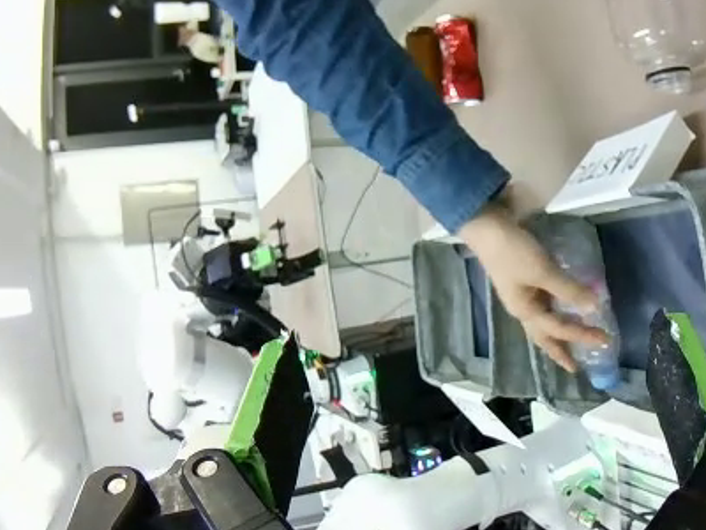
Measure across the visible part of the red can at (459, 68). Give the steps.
Physical size ≈ 12.9 cm
Edge pixels: (454, 17), (464, 104)
Size in the image = sqrt((464 - 454)^2 + (104 - 17)^2) = 88 px
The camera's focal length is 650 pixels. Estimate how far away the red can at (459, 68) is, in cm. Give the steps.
Depth = focal length * physical size / size in the image = 650 * 12.9 / 88 = 95.3 cm
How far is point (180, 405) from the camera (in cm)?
85.8
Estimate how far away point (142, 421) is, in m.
4.979
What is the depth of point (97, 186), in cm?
515.4
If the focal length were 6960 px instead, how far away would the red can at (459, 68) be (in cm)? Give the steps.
Depth = focal length * physical size / size in the image = 6960 * 12.9 / 88 = 1020.3 cm
